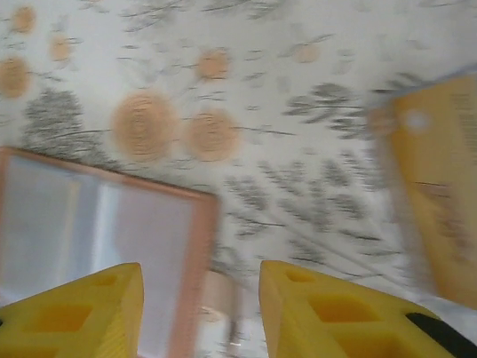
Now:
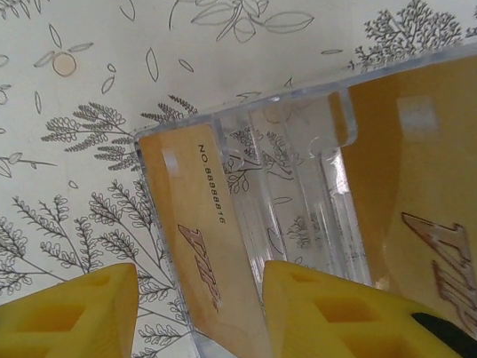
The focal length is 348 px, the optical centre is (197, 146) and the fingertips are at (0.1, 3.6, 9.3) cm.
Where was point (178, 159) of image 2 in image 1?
[428, 117]
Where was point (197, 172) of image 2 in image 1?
[452, 125]
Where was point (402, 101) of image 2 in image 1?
out of view
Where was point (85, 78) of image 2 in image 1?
[323, 63]
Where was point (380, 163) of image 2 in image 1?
out of view
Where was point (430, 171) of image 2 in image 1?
out of view
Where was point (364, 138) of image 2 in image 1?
out of view
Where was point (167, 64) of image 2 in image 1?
[398, 45]
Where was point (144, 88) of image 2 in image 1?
[375, 68]
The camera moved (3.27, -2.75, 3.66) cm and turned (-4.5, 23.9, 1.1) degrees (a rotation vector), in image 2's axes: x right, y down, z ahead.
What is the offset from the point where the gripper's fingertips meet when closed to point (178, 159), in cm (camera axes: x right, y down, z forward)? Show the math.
In image 1: (428, 117)
Lens distortion: small
Corrected for the turn = (428, 117) rotated by (4.5, -23.9, -1.1) degrees = (257, 93)
Disparity in x = 257 - 178 = 79 px
Pixels from centre = 257 - 197 = 60 px
Depth = (focal length * move right - pixels from centre * move ahead) / disparity = (348 * 3.27 - 60 * 3.66) / 79 = (1137.96 - 219.6) / 79 = 918.36 / 79 = 11.6 cm
Right of the camera = (x - centre x) * depth / focal length = (178 - 197) * 11.6 / 348 = -0.6 cm
Down from the camera = (y - centre y) * depth / focal length = (159 - 146) * 11.6 / 348 = 0.4 cm
Offset = (right, down, depth) - fingertips = (-0.6, 0.4, 11.6) - (0.1, 3.6, 9.3) = (-0.7, -3.2, 2.3) cm
Would the fingertips close on that exact spot? no
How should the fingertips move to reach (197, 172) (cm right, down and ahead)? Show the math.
In image 1: (452, 125)
Lens distortion: small
Corrected for the turn = (452, 125) rotated by (4.5, -23.9, -1.1) degrees = (273, 100)
Disparity in x = 273 - 197 = 76 px
Pixels from centre = 273 - 197 = 76 px
Depth = (focal length * move right - pixels from centre * move ahead) / disparity = (348 * 3.27 - 76 * 3.66) / 76 = (1137.96 - 278.16) / 76 = 859.8 / 76 = 11.3 cm
Right of the camera = (x - centre x) * depth / focal length = (197 - 197) * 11.3 / 348 = 0.0 cm
Down from the camera = (y - centre y) * depth / focal length = (172 - 146) * 11.3 / 348 = 0.8 cm
Offset = (right, down, depth) - fingertips = (0.0, 0.8, 11.3) - (0.1, 3.6, 9.3) = (-0.1, -2.8, 2.0) cm
Would the fingertips close on that exact spot? no
